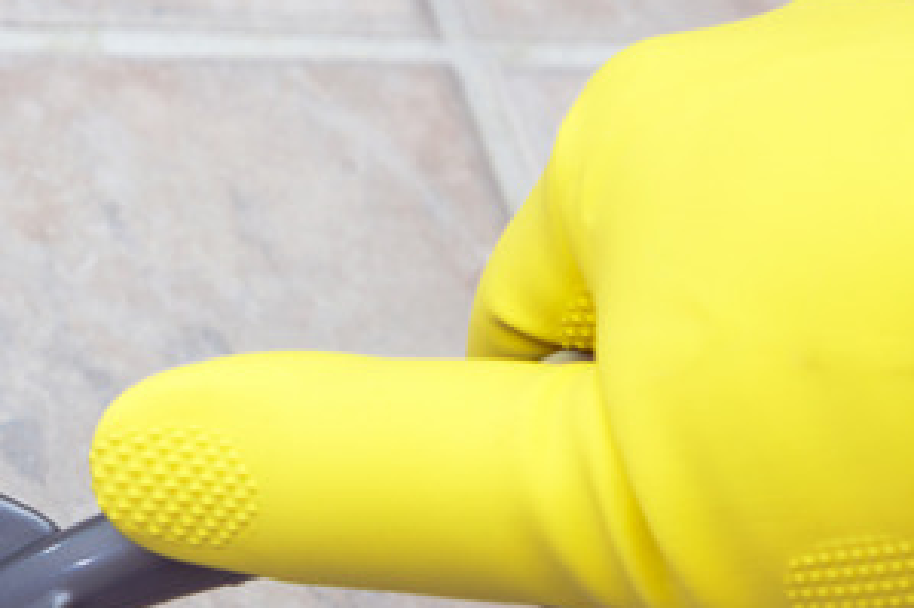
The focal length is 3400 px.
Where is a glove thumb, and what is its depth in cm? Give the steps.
Pixel: (368, 475)
Opposite edges: (93, 444), (588, 493)
Size in pixels = √((588 - 93)² + (493 - 444)²) = 497 px
Real size ≈ 7.2 cm
Depth = focal length × real size / size in pixels = 3400 × 7.2 / 497 = 49.3 cm
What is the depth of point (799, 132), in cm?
46.1
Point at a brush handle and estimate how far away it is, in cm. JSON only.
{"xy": [74, 585], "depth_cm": 54.0}
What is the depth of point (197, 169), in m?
0.727
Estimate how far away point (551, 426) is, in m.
0.482
